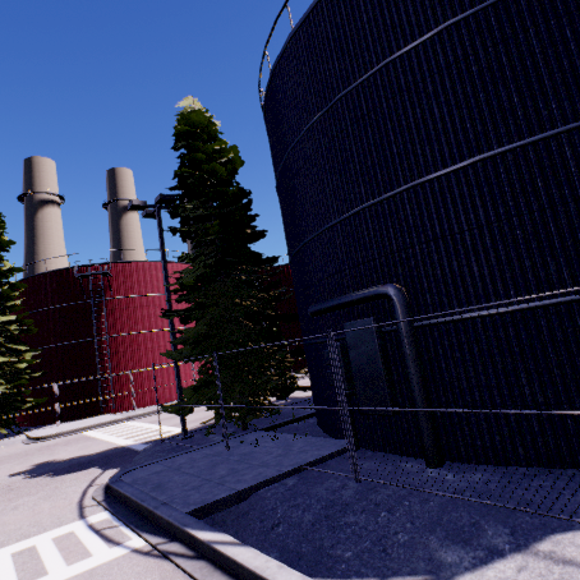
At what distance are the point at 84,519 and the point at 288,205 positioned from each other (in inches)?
412

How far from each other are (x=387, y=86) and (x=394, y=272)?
4.44 metres

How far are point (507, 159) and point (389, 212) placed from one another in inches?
105

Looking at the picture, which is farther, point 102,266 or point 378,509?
point 102,266

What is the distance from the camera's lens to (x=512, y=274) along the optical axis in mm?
7986

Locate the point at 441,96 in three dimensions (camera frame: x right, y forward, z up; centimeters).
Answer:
(330, 879, 423)

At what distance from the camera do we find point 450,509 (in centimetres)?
672

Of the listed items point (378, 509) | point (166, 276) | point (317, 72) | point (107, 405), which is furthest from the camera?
point (107, 405)

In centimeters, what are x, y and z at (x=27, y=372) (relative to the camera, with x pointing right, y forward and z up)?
(-1973, 3072, -612)

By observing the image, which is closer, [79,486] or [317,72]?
[317,72]

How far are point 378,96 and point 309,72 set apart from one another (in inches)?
116

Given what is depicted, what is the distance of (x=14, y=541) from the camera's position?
8847 mm

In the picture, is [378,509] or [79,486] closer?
[378,509]

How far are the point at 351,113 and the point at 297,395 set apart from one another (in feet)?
61.4

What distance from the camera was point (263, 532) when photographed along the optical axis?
24.8ft

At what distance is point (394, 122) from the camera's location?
950 cm

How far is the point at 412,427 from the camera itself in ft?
31.2

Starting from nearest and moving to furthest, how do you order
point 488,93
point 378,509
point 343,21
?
point 378,509 < point 488,93 < point 343,21

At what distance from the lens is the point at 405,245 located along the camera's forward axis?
9424mm

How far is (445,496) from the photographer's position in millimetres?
7224

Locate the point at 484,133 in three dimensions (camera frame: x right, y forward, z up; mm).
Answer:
(3976, 8282, 3212)

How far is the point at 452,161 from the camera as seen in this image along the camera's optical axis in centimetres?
866

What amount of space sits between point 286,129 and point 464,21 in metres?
6.05
